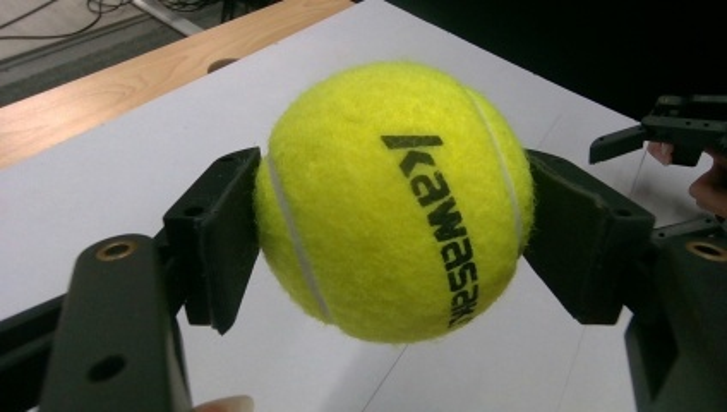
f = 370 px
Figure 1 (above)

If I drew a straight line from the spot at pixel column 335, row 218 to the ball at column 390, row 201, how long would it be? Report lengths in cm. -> 1.0 centimeters
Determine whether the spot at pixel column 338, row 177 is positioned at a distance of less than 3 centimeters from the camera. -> no
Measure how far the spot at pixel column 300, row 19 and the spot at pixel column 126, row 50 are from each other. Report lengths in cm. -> 142.8 centimeters
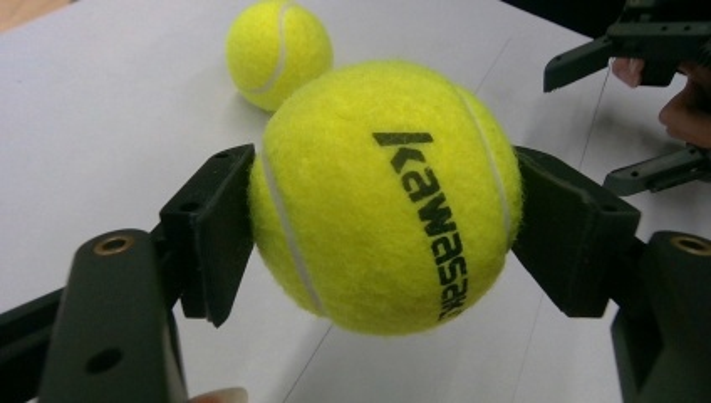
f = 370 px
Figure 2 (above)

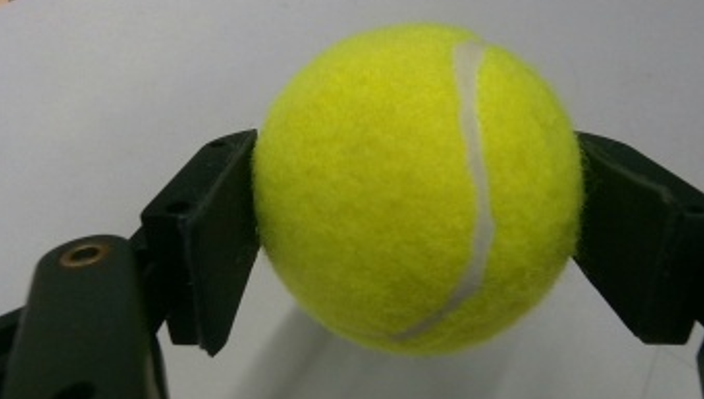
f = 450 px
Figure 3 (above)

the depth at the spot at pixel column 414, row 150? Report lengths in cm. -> 6.7 centimeters
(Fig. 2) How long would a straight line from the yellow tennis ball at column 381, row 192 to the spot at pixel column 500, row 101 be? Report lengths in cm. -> 27.3 centimeters
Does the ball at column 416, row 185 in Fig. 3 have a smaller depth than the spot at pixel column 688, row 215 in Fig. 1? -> yes
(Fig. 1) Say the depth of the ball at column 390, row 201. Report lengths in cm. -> 5.9 centimeters
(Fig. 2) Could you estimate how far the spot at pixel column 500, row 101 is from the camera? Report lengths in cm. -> 29.4 centimeters
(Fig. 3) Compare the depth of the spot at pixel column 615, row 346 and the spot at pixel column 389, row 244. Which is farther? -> the spot at pixel column 615, row 346
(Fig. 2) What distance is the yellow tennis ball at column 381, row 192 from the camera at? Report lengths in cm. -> 5.9 centimeters
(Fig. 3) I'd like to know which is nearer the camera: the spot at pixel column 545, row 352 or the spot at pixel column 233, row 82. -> the spot at pixel column 545, row 352
